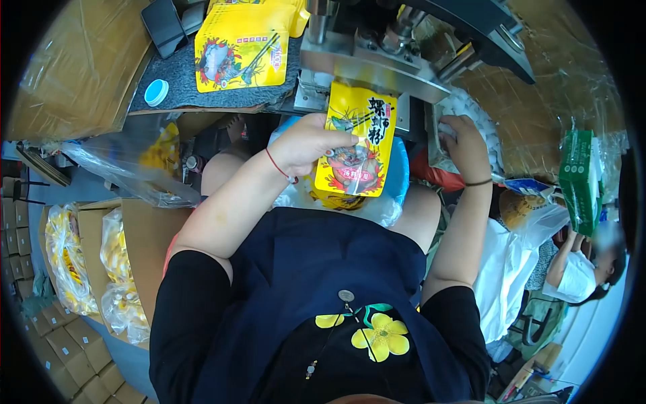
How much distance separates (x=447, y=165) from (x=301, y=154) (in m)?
0.277

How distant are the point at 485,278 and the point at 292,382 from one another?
0.825 metres

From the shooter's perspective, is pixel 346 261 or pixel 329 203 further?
pixel 329 203

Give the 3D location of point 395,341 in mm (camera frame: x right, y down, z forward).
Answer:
(100, 178, 210)

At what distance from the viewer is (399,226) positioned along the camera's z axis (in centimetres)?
51.8

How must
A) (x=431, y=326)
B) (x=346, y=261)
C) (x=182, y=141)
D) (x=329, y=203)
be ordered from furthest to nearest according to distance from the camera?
(x=182, y=141)
(x=329, y=203)
(x=346, y=261)
(x=431, y=326)

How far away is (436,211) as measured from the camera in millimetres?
543

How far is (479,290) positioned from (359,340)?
717 millimetres

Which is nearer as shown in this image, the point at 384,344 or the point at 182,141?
the point at 384,344

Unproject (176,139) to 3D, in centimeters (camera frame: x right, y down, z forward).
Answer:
(-57.0, -25.5, 67.3)

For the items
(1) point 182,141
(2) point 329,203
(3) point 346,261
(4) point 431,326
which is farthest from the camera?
(1) point 182,141

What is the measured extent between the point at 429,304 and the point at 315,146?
0.339m

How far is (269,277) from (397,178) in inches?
15.82

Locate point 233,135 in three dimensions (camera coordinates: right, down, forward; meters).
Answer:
(-0.379, -0.302, 0.858)

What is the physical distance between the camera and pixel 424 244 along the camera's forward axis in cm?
51.2

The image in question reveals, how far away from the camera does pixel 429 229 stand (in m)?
0.527

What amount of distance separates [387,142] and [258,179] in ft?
0.679

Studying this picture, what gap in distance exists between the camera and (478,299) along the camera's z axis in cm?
57.2

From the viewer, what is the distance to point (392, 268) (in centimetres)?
38.5

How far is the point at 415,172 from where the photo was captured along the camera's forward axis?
3.049 ft

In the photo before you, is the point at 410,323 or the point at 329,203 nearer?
the point at 410,323

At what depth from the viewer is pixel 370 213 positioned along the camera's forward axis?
1.861ft

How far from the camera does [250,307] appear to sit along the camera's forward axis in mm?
239
